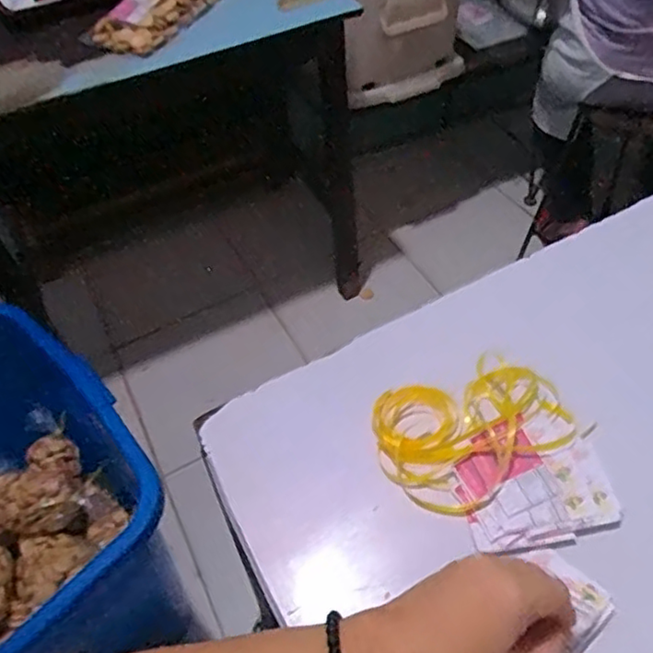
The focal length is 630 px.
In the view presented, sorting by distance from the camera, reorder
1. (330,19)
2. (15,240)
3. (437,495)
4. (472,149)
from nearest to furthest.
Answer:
(437,495) → (330,19) → (15,240) → (472,149)

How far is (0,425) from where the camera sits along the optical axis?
3.796 ft

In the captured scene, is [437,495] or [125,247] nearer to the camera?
[437,495]

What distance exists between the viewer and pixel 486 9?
167.2 cm

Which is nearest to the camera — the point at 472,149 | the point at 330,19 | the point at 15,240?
the point at 330,19

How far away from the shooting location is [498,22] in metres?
1.604

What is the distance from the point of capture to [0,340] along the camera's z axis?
1.065 metres

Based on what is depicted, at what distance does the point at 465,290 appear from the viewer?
64.7 centimetres

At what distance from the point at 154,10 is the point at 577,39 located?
2.627 ft

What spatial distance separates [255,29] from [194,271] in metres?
0.728

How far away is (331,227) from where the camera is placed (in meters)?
1.673

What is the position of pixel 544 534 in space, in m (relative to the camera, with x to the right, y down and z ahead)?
(0.162, 0.153, 0.475)

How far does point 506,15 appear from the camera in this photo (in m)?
1.616

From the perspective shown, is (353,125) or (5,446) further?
(353,125)

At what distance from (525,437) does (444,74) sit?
117.7 cm

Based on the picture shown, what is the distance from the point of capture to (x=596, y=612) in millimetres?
440

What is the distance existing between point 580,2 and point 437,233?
0.841 m

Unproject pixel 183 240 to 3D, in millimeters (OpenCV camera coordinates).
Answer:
(-357, -217, 1579)

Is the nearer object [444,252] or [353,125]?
[353,125]

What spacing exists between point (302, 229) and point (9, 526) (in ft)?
3.105

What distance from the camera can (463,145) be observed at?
1.779 m

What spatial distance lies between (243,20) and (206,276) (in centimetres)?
74.1

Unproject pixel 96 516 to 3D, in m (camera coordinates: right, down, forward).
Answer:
(-0.376, 0.308, 1.065)
